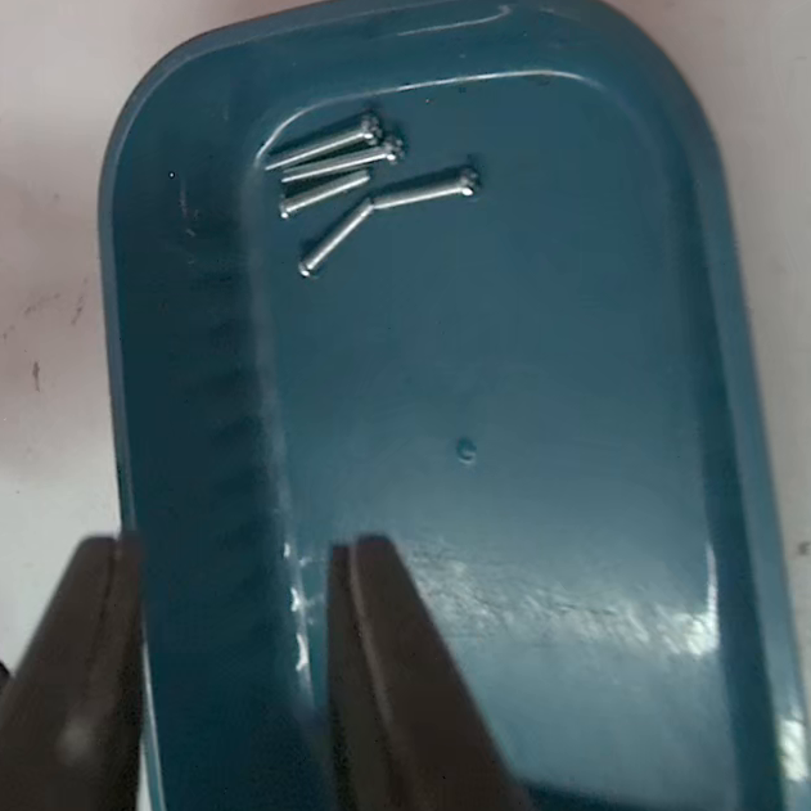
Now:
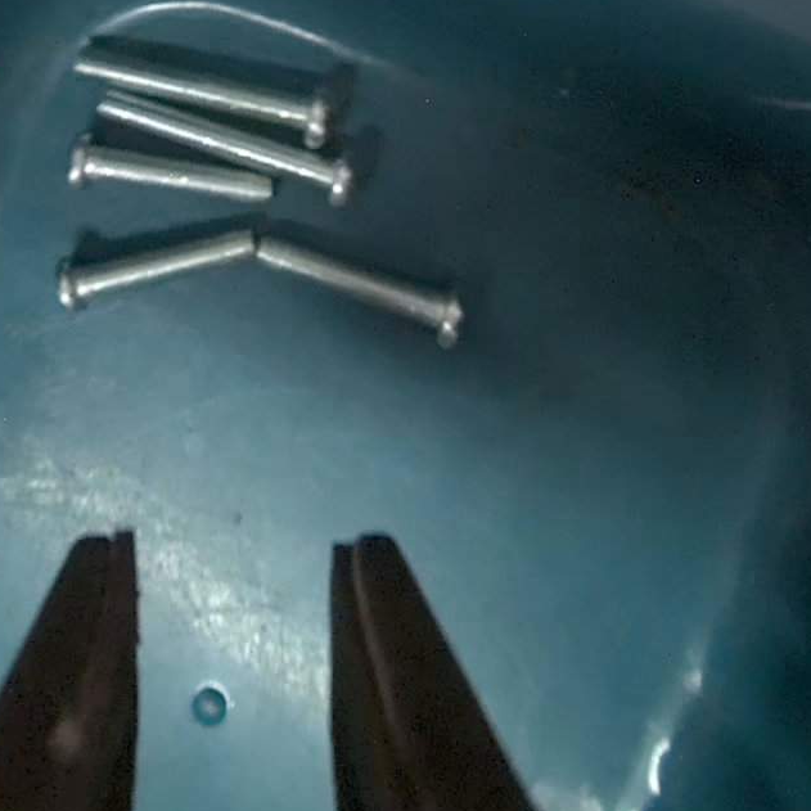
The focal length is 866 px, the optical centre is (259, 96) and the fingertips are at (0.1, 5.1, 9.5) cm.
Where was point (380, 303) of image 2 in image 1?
[435, 198]
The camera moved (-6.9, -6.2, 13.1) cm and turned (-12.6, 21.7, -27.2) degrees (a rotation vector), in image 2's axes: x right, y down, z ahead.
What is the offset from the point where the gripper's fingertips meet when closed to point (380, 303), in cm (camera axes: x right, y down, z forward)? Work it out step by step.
Same point in image 1: (435, 198)
Lens distortion: small
Corrected for the turn = (435, 198) rotated by (12.6, -21.7, 27.2) degrees = (93, 3)
Disparity in y = 3 - 303 = -300 px
Pixels from centre = 3 - 96 = -93 px
Depth = (focal length * move down - pixels from centre * move ahead) / disparity = (866 * (-6.2) - (-93) * 13.1) / (-300) = (-5369.2 - (-1218.3)) / (-300) = -4150.9 / (-300) = 13.8 cm
Right of the camera ~ 1.9 cm
Down from the camera ~ 3.1 cm
From the fingertips = (right, down, depth) - fingertips = (1.9, 3.1, 13.8) - (0.1, 5.1, 9.5) = (1.8, -2.0, 4.3) cm
Is that point where the fingertips would close? no
